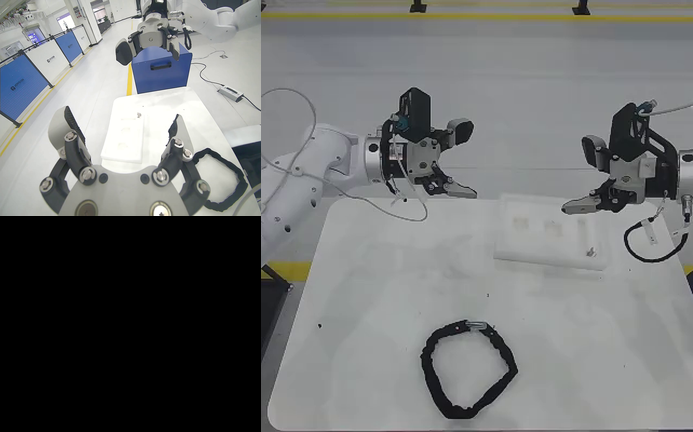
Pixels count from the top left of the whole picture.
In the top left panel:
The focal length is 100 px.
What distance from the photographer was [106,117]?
156.3cm

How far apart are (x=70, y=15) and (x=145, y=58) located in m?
6.769

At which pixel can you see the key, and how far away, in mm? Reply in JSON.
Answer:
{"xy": [139, 115], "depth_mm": 598}

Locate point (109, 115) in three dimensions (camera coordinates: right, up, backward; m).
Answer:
(-0.256, -0.097, -1.576)

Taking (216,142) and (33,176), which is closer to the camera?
(216,142)

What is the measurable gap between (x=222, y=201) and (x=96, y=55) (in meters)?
4.831

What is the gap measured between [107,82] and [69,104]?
0.965 metres

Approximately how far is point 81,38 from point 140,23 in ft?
19.695

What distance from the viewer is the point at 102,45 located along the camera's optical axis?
5038 mm

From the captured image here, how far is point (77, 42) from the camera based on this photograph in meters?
4.341

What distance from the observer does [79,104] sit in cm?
199.9

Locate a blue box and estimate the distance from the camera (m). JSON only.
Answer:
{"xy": [161, 71], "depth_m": 0.713}

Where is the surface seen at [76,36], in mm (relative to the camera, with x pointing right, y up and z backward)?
(-2239, 3342, -4316)

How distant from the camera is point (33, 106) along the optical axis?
97.92 inches

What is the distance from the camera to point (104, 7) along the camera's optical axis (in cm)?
534.8

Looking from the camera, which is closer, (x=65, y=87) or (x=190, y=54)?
(x=190, y=54)

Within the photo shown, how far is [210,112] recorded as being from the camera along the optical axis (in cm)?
115.7

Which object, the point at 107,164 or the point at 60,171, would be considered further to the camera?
the point at 107,164
